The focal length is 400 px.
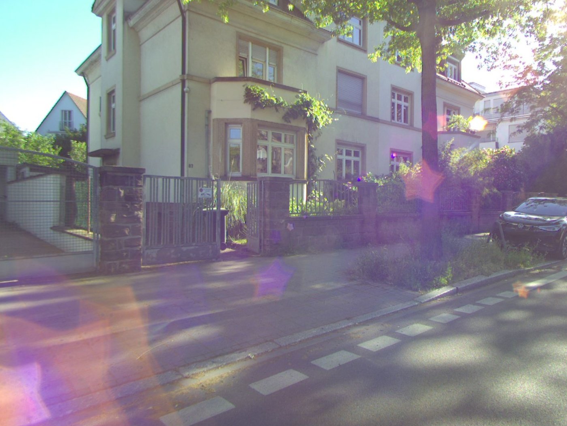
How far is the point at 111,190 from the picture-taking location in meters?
7.24

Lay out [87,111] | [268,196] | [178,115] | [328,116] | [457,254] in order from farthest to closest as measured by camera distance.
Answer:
[87,111] → [328,116] → [178,115] → [268,196] → [457,254]

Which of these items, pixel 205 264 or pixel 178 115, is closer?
pixel 205 264

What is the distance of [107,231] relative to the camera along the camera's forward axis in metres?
7.26

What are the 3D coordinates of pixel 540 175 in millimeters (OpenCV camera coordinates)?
(16938, -2358, 25076)

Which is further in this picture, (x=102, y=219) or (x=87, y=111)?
(x=87, y=111)

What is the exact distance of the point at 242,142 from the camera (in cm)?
1351

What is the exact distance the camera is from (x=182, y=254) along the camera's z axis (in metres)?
8.27

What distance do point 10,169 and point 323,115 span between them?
14.2 metres

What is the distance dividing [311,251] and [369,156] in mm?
10393

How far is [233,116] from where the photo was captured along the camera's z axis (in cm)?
1352

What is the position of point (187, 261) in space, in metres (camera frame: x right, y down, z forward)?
(-1.93, 0.95, 8.41)

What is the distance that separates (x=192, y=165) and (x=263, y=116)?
283 cm

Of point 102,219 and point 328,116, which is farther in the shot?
point 328,116

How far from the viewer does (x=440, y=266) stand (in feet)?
24.4

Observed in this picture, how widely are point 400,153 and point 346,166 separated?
296 centimetres

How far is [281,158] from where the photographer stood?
18072 millimetres

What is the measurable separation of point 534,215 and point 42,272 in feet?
37.3

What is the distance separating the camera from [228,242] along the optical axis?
11.4 meters

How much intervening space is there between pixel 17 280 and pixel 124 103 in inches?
437

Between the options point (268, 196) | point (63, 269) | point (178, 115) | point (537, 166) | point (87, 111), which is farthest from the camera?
point (537, 166)

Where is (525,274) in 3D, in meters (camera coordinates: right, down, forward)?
(5.07, 1.23, 8.07)

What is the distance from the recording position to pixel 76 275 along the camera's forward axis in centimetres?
713
